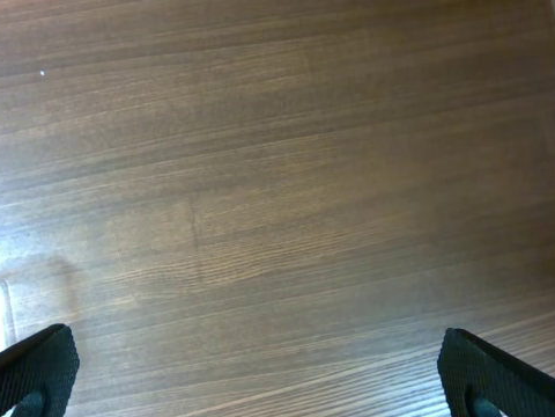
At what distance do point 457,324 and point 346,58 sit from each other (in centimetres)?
32.9

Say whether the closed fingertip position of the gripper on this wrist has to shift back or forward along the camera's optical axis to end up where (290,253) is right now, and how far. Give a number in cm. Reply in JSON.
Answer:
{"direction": "forward", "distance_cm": 31.9}

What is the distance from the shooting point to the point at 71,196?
0.400 meters

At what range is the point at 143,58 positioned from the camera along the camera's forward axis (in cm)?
42.6

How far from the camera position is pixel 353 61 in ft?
1.474

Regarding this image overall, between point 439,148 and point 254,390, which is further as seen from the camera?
point 439,148

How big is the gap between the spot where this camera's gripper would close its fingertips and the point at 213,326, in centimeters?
32.2

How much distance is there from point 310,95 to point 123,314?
0.321 meters

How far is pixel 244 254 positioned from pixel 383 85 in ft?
0.842

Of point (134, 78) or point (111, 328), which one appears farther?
point (134, 78)

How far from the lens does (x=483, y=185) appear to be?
44.5cm

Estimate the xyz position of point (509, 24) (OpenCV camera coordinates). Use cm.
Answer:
(28.7, -22.7, 47.4)

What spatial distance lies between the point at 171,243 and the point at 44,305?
148 mm

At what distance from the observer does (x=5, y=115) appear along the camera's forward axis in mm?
404

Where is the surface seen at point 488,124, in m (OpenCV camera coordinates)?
(0.250, -0.100, 0.455)

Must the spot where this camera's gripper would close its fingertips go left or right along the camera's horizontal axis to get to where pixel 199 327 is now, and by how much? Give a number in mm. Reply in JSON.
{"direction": "left", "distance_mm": 78}

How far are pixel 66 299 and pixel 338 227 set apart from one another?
0.995ft

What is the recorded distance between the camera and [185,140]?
41.9cm

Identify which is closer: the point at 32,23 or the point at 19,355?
the point at 19,355

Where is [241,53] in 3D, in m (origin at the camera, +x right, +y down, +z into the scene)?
(-0.043, -0.181, 0.438)

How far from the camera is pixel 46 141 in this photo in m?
0.405

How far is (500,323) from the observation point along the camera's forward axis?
42.7 cm

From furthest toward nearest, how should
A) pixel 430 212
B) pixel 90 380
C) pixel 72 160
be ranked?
pixel 430 212 > pixel 72 160 > pixel 90 380

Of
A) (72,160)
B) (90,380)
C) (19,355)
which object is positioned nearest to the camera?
(19,355)

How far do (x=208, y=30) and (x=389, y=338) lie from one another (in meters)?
0.406

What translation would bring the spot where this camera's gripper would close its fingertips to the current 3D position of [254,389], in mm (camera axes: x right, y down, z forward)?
(-19, 156, 299)

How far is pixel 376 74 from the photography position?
1.475 feet
